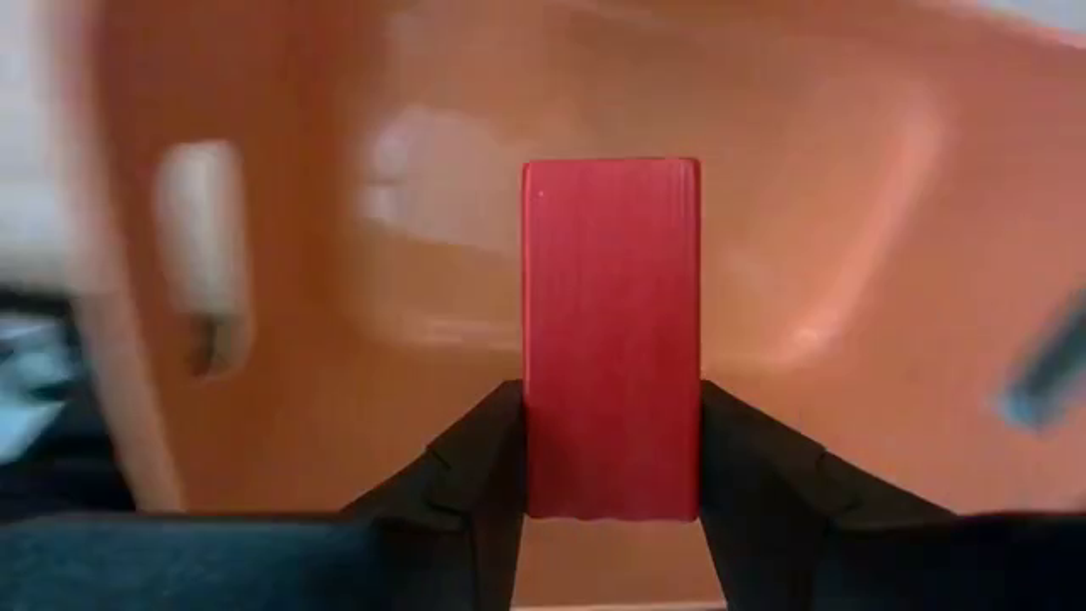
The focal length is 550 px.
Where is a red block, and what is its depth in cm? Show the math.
Location: (613, 211)
Endpoints: (610, 160), (610, 516)
Span in pixels = 516 - 160 = 356 px
True span ≈ 5.5 cm
Depth = focal length × true span / span in pixels = 550 × 5.5 / 356 = 8.5 cm
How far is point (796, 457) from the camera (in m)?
0.071
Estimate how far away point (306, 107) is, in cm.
18.5
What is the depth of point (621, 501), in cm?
8.6
